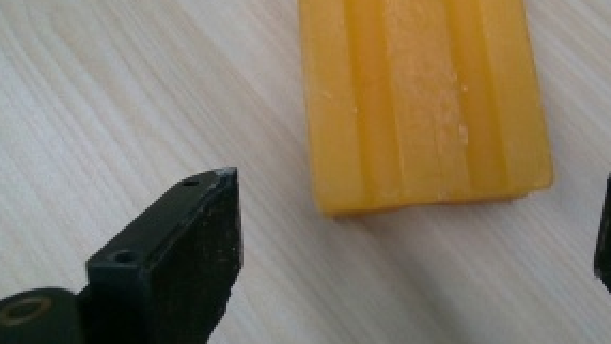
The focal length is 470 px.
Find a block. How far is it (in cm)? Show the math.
Pixel: (417, 52)
Edges: (303, 60), (529, 41)
Apparent span = √((529 - 303)² + (60 - 41)²) = 227 px
Actual span ≈ 6.9 cm
Distance = focal length × actual span / apparent span = 470 × 6.9 / 227 = 14.3 cm
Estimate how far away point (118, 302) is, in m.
0.063
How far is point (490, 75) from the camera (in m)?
0.139
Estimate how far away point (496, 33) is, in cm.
14.2
